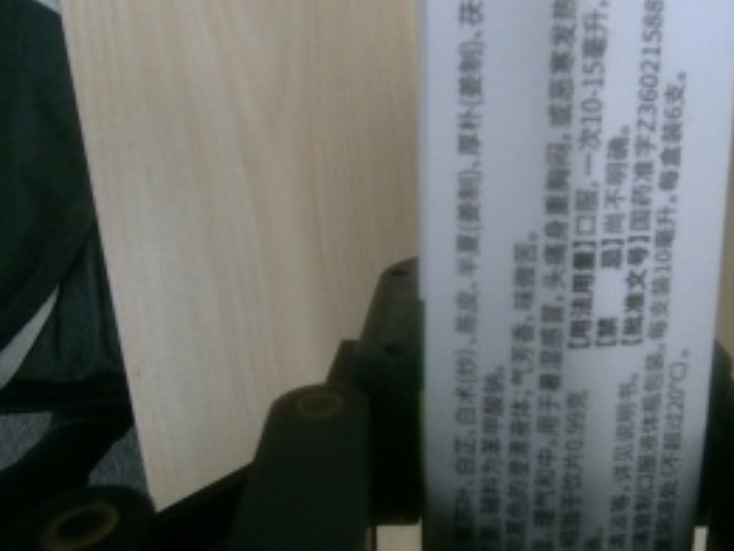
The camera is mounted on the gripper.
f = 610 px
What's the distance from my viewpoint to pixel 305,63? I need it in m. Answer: Around 0.201 m
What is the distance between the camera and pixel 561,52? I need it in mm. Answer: Around 54 mm
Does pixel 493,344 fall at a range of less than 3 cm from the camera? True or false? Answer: False
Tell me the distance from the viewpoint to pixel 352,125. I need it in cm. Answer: Around 20.3 cm
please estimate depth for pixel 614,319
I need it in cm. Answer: Around 6.0 cm
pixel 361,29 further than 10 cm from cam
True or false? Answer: True
